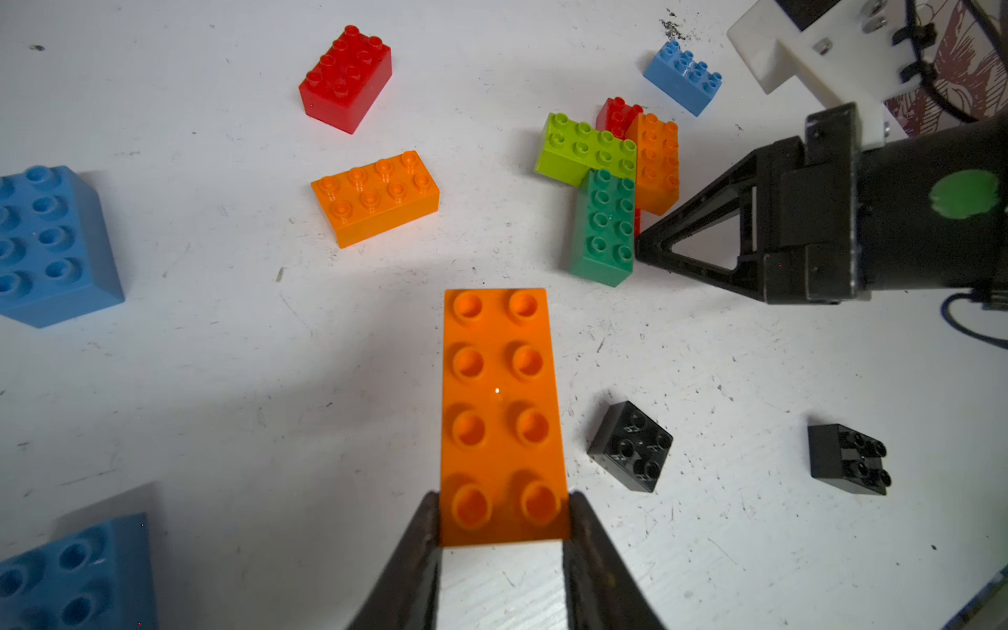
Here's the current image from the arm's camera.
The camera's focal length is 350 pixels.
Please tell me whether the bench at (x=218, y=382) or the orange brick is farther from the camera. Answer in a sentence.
Between the bench and the orange brick, the more distant from the lens is the bench.
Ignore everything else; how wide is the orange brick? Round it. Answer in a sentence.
The width across the orange brick works out to 3 cm.
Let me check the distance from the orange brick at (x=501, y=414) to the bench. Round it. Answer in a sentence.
The distance of the orange brick from the bench is about 15 cm.
